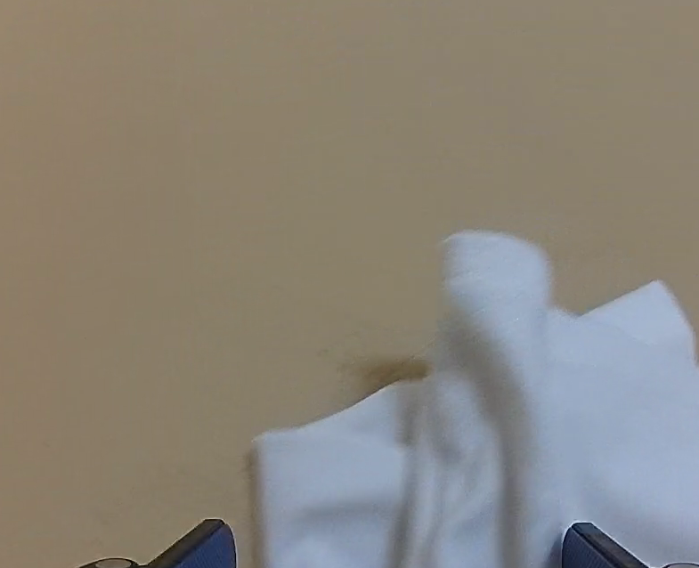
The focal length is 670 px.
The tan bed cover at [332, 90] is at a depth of 12.1 inches.
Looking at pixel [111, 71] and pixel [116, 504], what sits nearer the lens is pixel [116, 504].
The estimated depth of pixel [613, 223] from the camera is 11.3 inches.
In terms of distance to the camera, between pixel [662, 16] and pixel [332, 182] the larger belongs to pixel [662, 16].
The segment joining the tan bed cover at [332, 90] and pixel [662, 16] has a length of 10.0 inches.
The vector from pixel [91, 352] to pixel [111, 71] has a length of 5.9 inches.
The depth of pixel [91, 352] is 9.0 inches.
